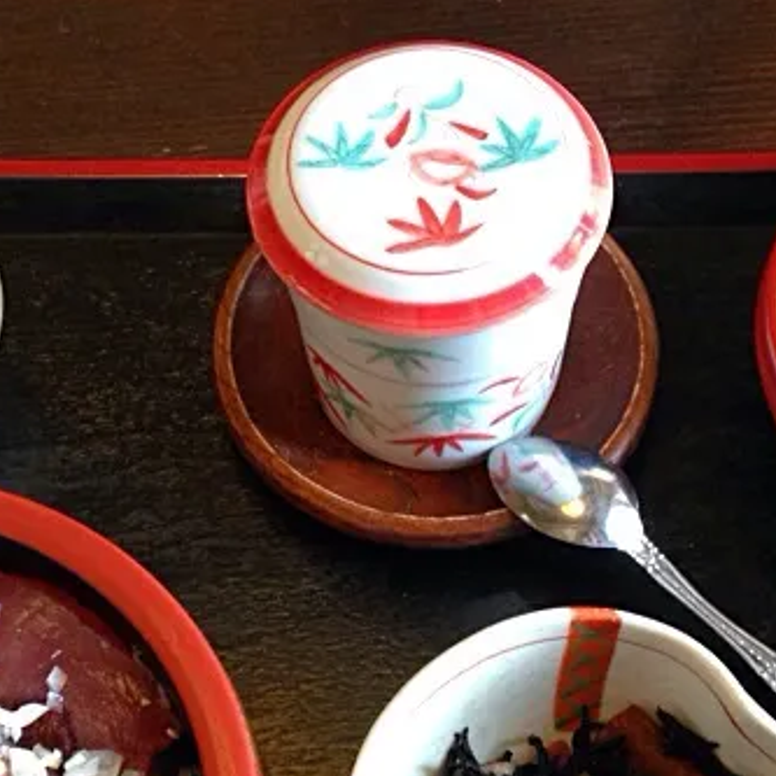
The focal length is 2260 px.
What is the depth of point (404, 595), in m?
0.559
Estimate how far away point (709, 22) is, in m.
0.652
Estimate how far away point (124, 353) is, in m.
0.592
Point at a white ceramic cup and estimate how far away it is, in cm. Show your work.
Pixel: (429, 241)
Edge pixels: (425, 45), (439, 464)
Size in pixels = √((439 − 425)² + (464 − 45)²) = 419 px
True size ≈ 9.3 cm
Depth = focal length × true size ÷ size in pixels = 2260 × 9.3 ÷ 419 = 50.2 cm
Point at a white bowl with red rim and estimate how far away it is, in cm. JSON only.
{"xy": [546, 707], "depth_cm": 52.6}
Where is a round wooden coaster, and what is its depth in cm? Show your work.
Pixel: (422, 495)
Edge pixels: (231, 425), (655, 383)
Size in pixels = √((655 − 231)² + (425 − 383)²) = 426 px
True size ≈ 10.7 cm
Depth = focal length × true size ÷ size in pixels = 2260 × 10.7 ÷ 426 = 56.8 cm
